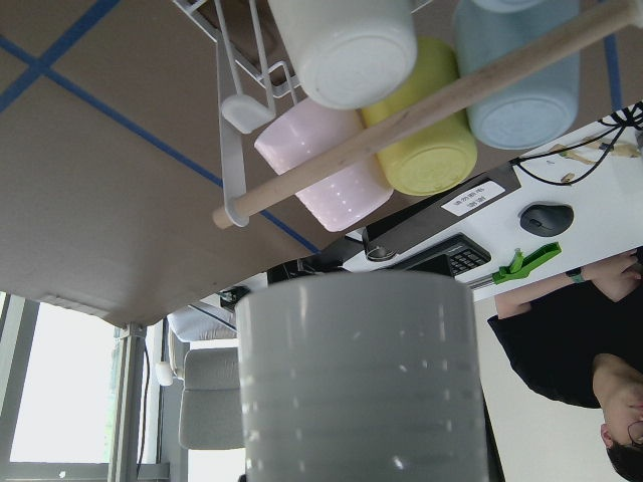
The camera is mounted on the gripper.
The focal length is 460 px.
Q: Estimate how far from the lens the spot at pixel column 393, row 407 is.
A: approx. 0.091 meters
Q: Compute the depth of the spot at pixel column 362, row 429 in camera coordinates.
A: approx. 0.089 meters
Q: What distance is the spot at pixel column 309, row 139 from the camera at?
A: approx. 0.295 meters
